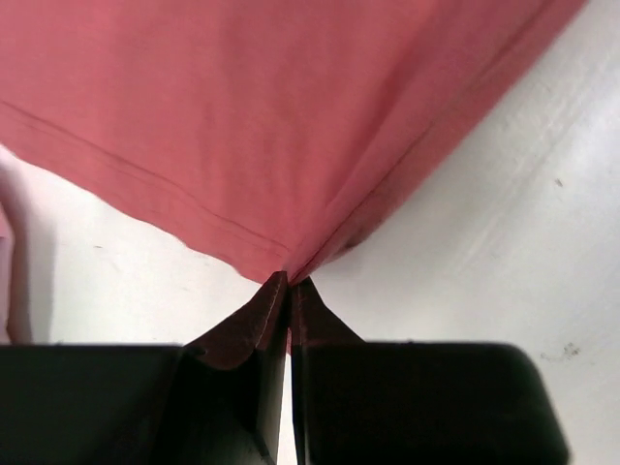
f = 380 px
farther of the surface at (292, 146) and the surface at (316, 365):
the surface at (292, 146)
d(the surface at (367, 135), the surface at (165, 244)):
13.4 centimeters
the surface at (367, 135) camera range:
15.7 centimeters
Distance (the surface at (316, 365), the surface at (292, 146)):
14.4 centimeters
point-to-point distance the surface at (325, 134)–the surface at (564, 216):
10.4 centimeters
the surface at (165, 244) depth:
22.2 centimeters
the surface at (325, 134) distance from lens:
16.2 centimeters
